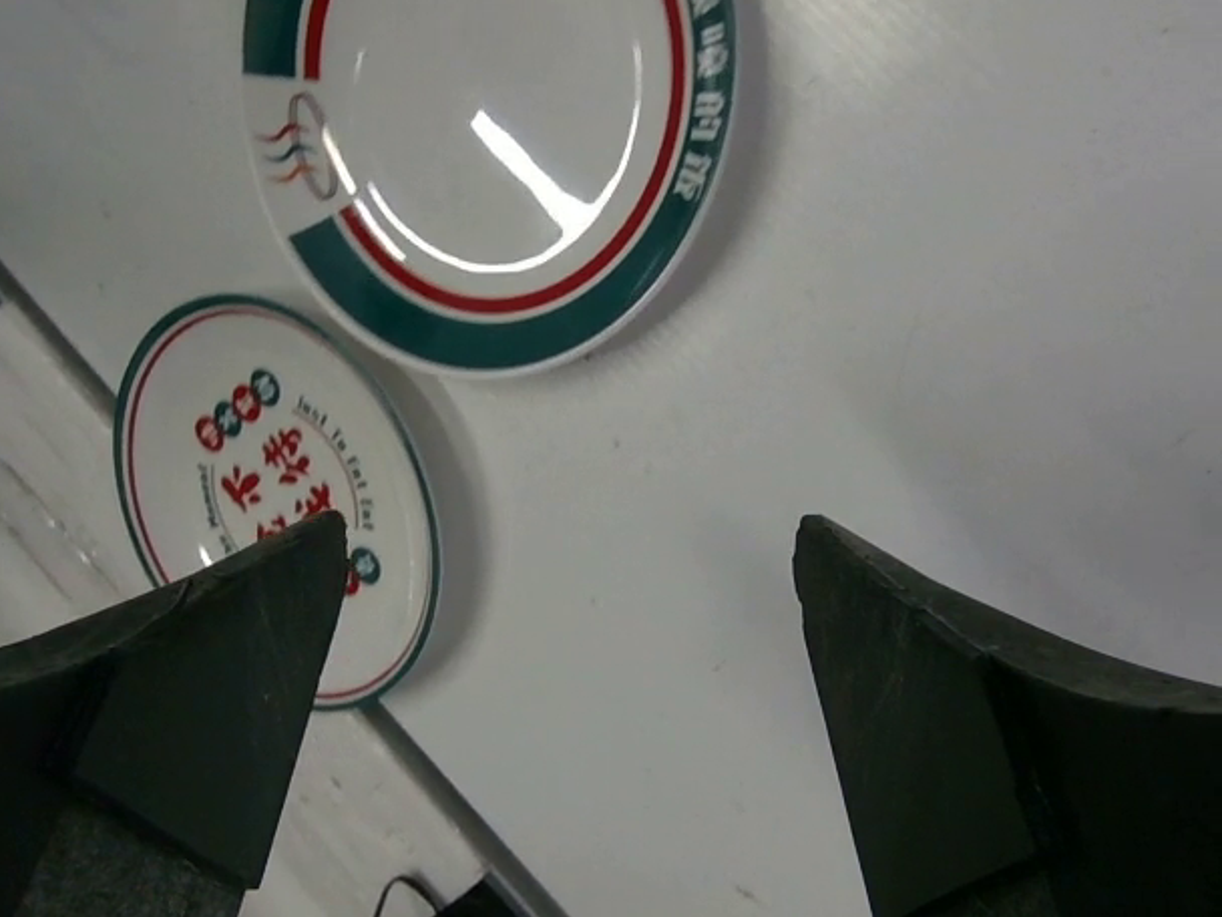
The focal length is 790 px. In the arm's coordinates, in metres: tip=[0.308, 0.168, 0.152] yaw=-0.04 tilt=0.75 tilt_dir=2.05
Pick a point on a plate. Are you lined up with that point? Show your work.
Plate: at (487, 135)
Where the gripper would land if lowered vertically: (755, 398)
Gap right in the picture ≈ -0.105 m
Gap up in the picture ≈ 0.091 m
Picture right, in the arm's axes = (cos(yaw), sin(yaw)) = (cos(-0.04), sin(-0.04)) = (0.999, -0.040)
Picture up, in the arm's axes = (-sin(yaw), cos(yaw)) = (0.040, 0.999)
Move = gap right · picture right + gap up · picture up = -0.105 · (0.999, -0.040) + 0.091 · (0.040, 0.999) = (-0.101, 0.095) m
New position = tip + move = (0.308, 0.168) + (-0.101, 0.095) = (0.207, 0.263) m
Length of the move = √((-0.101)² + 0.095²) = 0.139 m
Lined up (within 0.02 m)? 0.139 ≥ 0.02, so no
